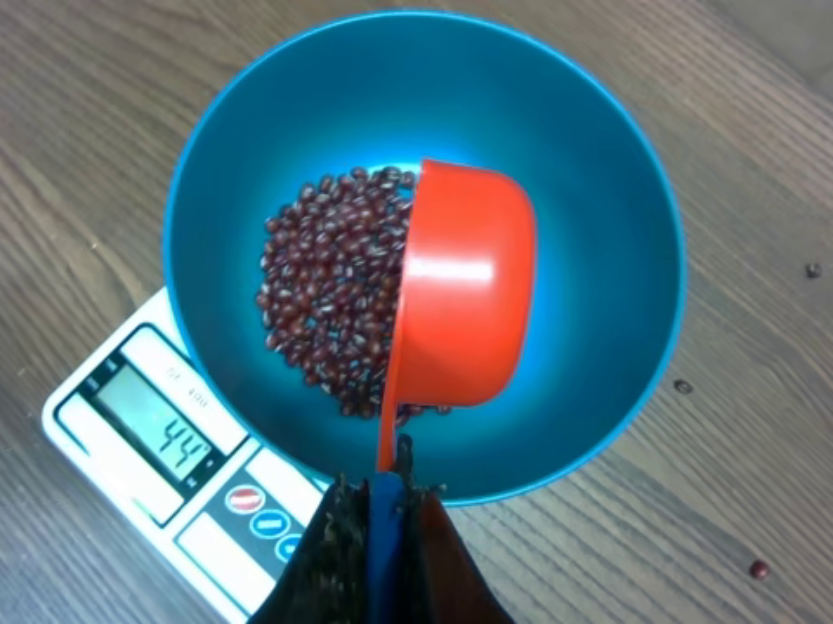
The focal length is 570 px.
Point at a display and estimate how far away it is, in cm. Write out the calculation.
Position in the image: (172, 441)
Edge pixels: (111, 378), (196, 465)
Size in the image = √((196 - 111)² + (465 - 378)²) = 122 px
Physical size ≈ 5.2 cm
Distance from the camera = focal length × physical size / size in the image = 570 × 5.2 / 122 = 24.3 cm
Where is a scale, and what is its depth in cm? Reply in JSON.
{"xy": [216, 500], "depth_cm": 23.1}
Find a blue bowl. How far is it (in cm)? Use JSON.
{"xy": [393, 87], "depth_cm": 22.6}
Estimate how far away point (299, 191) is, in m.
0.238
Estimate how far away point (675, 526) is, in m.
0.269
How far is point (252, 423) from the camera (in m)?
0.162
